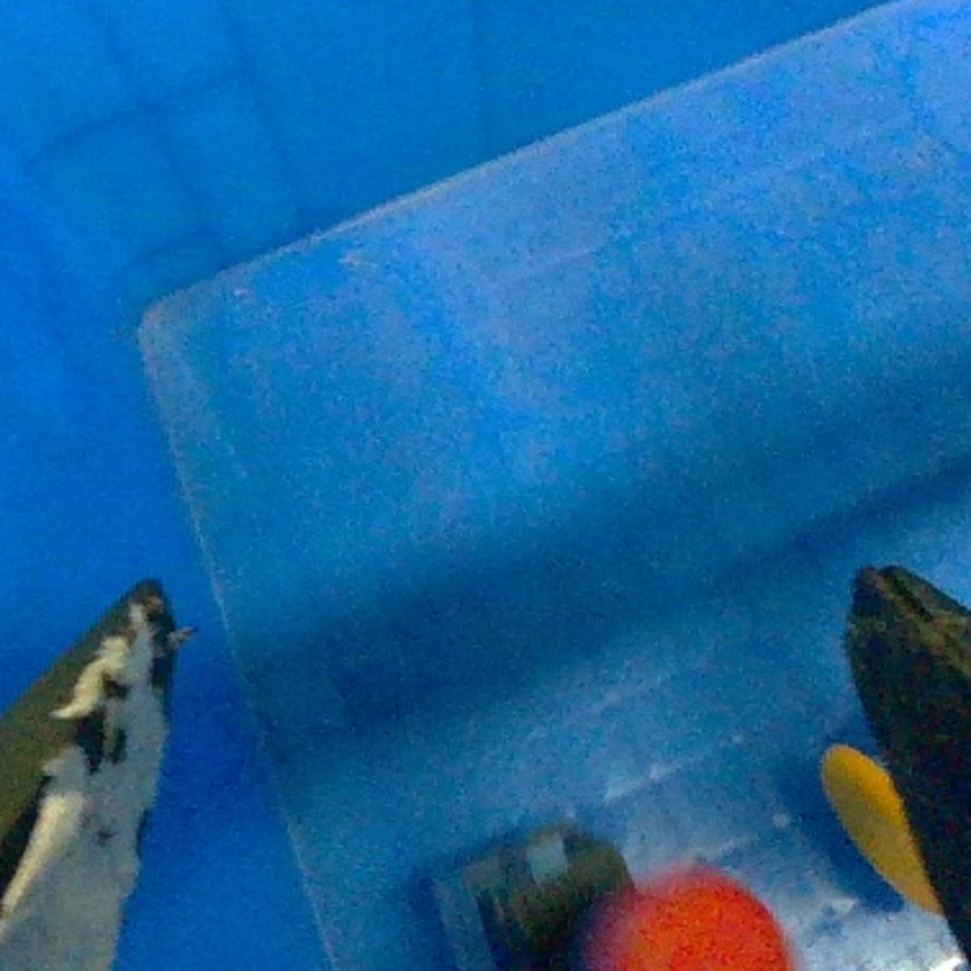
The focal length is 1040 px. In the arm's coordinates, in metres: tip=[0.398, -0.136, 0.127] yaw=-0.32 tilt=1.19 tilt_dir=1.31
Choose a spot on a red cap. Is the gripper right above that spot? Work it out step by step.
Red cap: at (730, 920)
Going straight down, the gripper lands at: (582, 890)
Gap right in the image ≈ 0.025 m
Gap up in the image ≈ -0.011 m
Image right, in the arm's axes = (cos(yaw), sin(yaw)) = (cos(-0.32), sin(-0.32)) = (0.949, -0.315)
Image up, in the arm's axes = (-sin(yaw), cos(yaw)) = (0.315, 0.949)
Move = gap right × image right + gap up × image up = 0.025 × (0.949, -0.315) + (-0.011) × (0.315, 0.949) = (0.020, -0.018) m
New position = tip + move = (0.398, -0.136) + (0.020, -0.018) = (0.418, -0.154) m
Distance to move = √(0.020² + (-0.018)²) = 0.027 m
Lined up (within 0.02 m)? 0.027 ≥ 0.02, so no
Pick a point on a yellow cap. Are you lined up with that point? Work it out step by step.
Yellow cap: at (861, 792)
Going straight down, the gripper lands at: (582, 890)
Gap right in the image ≈ 0.063 m
Gap up in the image ≈ 0.021 m
Image right, in the arm's axes = (cos(yaw), sin(yaw)) = (cos(-0.32), sin(-0.32)) = (0.949, -0.315)
Image up, in the arm's axes = (-sin(yaw), cos(yaw)) = (0.315, 0.949)
Move = gap right × image right + gap up × image up = 0.063 × (0.949, -0.315) + 0.021 × (0.315, 0.949) = (0.066, 0.000) m
New position = tip + move = (0.398, -0.136) + (0.066, 0.000) = (0.464, -0.136) m
Distance to move = √(0.066² + 0.000²) = 0.066 m
Lined up (within 0.02 m)? 0.066 ≥ 0.02, so no
